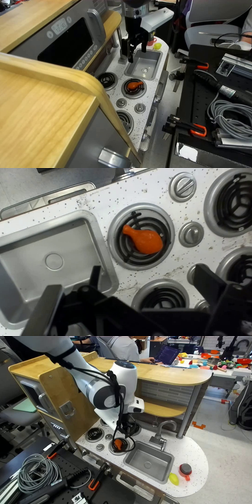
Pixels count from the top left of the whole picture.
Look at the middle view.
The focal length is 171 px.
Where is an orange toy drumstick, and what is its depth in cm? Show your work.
Location: (147, 241)
Edge pixels: (139, 252), (144, 229)
Apparent size = sqrt((144 - 139)**2 + (252 - 229)**2) = 24 px
Physical size ~ 4.3 cm
Distance from the camera = focal length * physical size / apparent size = 171 * 4.3 / 24 = 30.6 cm
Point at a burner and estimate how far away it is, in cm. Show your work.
Location: (150, 222)
Edge pixels: (108, 245), (173, 227)
Apparent size = sqrt((173 - 108)**2 + (245 - 227)**2) = 67 px
Physical size ~ 12.9 cm
Distance from the camera = focal length * physical size / apparent size = 171 * 12.9 / 67 = 32.9 cm
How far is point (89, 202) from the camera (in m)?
0.297
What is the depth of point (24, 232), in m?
0.299
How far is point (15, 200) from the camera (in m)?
0.786
